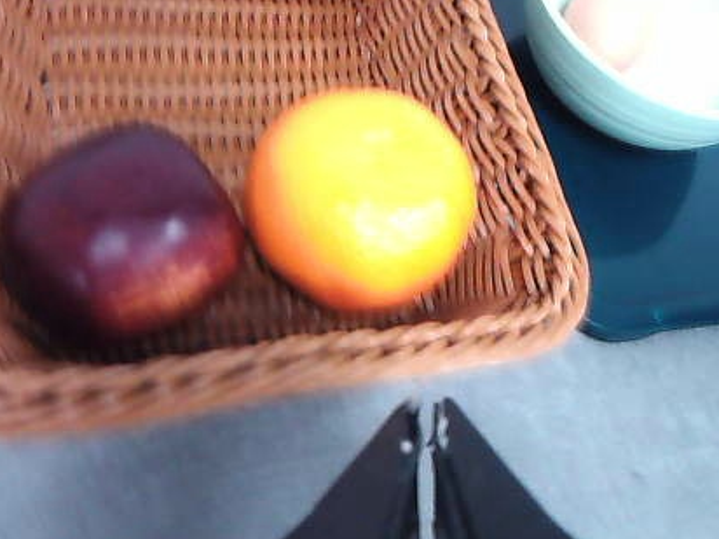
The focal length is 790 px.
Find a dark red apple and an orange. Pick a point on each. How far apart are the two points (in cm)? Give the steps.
Dark red apple: pixel (119, 239), depth ≈ 21.3 cm
Orange: pixel (360, 187), depth ≈ 24.1 cm
Gap in the image plane ≈ 6.4 cm
Depth gap = 24.1 - 21.3 = 2.8 cm
Total distance = √(gap in the image plane² + depth gap²) = √(6.4² + 2.8²) = 7.0 cm
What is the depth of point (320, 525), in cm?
8.7
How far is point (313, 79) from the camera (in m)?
0.338
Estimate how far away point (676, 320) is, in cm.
33.0
